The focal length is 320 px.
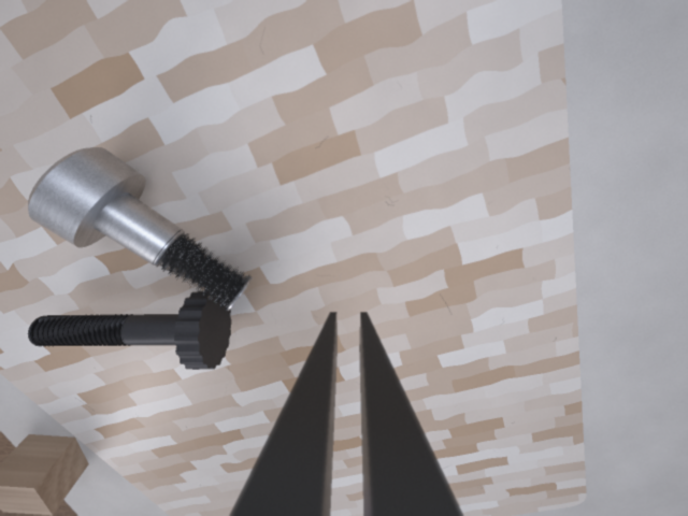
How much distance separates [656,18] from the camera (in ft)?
0.37

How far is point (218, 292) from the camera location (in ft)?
0.46

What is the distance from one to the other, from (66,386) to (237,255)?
0.16 m

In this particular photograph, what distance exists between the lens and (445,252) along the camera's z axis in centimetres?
15.7

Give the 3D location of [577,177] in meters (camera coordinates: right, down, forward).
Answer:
(0.103, -0.035, 0.139)

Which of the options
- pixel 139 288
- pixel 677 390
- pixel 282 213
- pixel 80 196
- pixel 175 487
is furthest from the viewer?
pixel 175 487

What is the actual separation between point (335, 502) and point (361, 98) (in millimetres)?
305

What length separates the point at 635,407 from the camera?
0.20 m

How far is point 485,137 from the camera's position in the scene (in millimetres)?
132

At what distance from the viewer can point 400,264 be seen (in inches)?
6.33

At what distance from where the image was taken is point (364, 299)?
0.17m

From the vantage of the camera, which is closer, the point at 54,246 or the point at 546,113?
the point at 546,113

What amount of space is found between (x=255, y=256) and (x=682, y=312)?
22.9 cm

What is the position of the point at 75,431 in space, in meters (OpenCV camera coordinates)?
(-0.196, 0.127, 0.231)

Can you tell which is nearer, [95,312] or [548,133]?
[548,133]

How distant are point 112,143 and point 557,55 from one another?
7.20 inches

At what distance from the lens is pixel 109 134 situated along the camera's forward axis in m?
0.14
